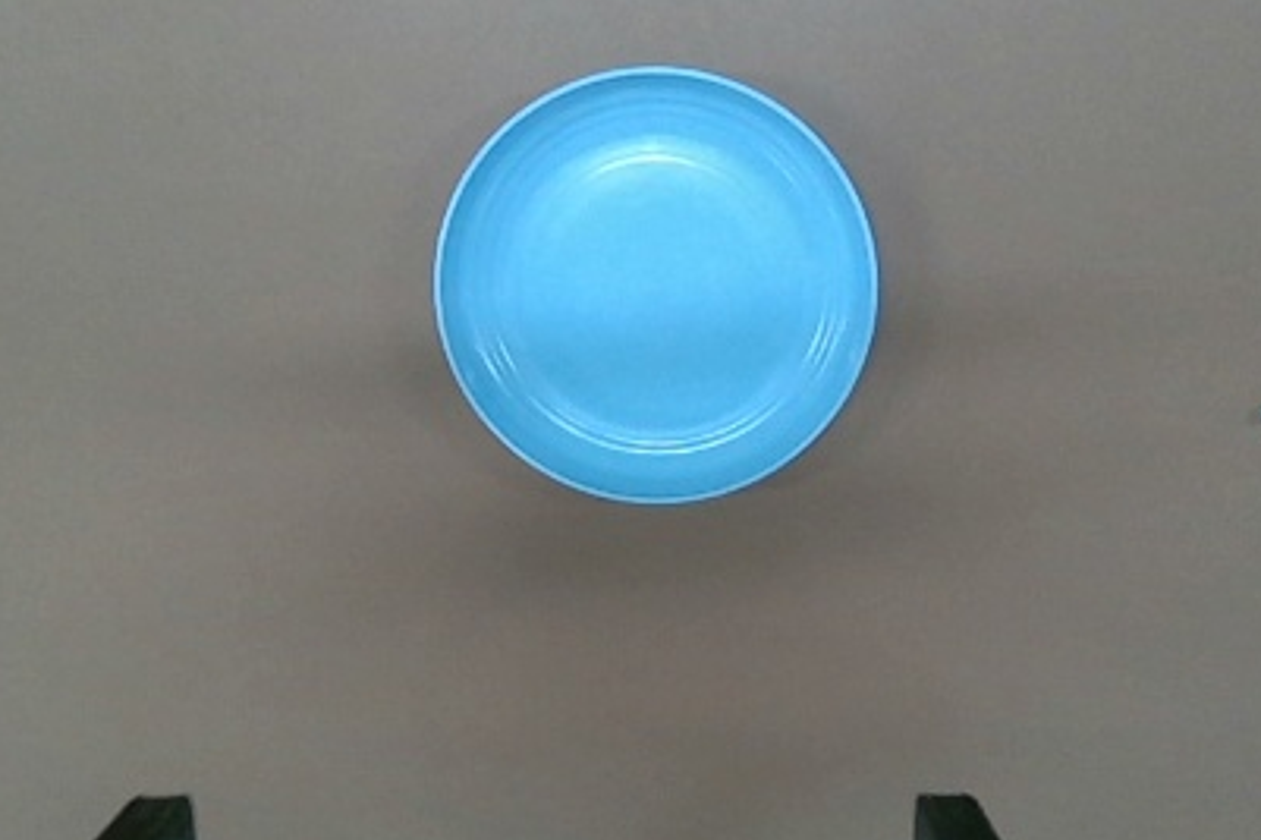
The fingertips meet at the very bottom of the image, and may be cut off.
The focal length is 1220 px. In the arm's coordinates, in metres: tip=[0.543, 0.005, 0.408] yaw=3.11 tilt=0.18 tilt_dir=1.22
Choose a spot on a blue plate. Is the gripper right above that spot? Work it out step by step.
Blue plate: pixel (658, 284)
Going straight down, the gripper lands at: (662, 267)
Gap right in the image ≈ -0.002 m
Gap up in the image ≈ -0.008 m
Image right, in the arm's axes = (cos(yaw), sin(yaw)) = (cos(3.11), sin(3.11)) = (-1.000, 0.032)
Image up, in the arm's axes = (-sin(yaw), cos(yaw)) = (-0.032, -1.000)
Move = gap right · image right + gap up · image up = -0.002 · (-1.000, 0.032) + (-0.008) · (-0.032, -1.000) = (0.002, 0.008) m
Goal = tip + move = (0.543, 0.005) + (0.002, 0.008) = (0.545, 0.013) m
Length of the move = √(0.002² + 0.008²) = 0.008 m
Lined up (within 0.02 m)? 0.008 < 0.02, so yes
